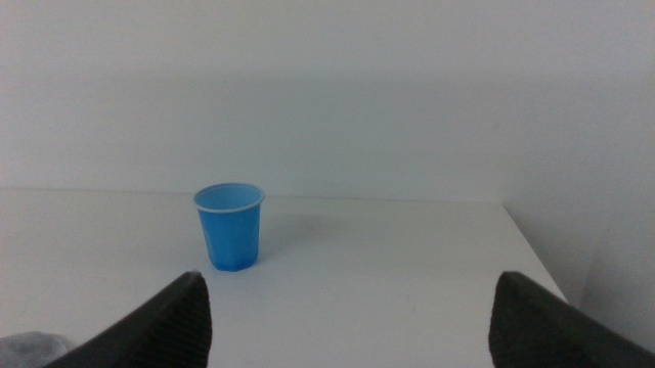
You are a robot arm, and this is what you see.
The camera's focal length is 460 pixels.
Prompt: The cup within 20cm of the fingers' ends? True or false?
Response: False.

